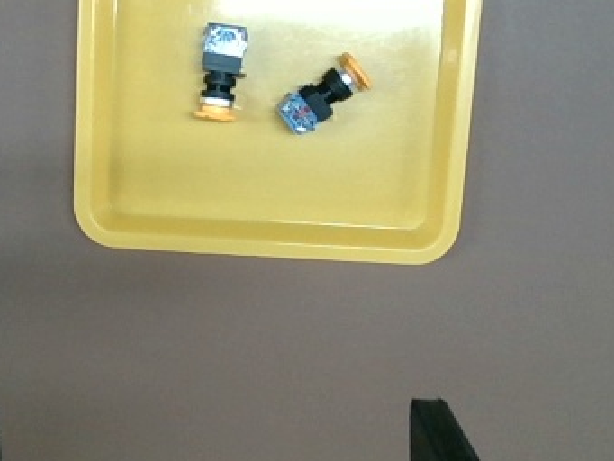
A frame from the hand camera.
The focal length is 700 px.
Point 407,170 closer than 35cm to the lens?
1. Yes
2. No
2.
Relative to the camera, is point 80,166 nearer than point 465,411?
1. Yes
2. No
1.
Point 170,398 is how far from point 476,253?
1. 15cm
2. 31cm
2.
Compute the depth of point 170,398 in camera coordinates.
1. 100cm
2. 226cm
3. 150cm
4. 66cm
4.
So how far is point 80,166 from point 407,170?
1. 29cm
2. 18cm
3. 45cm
1.
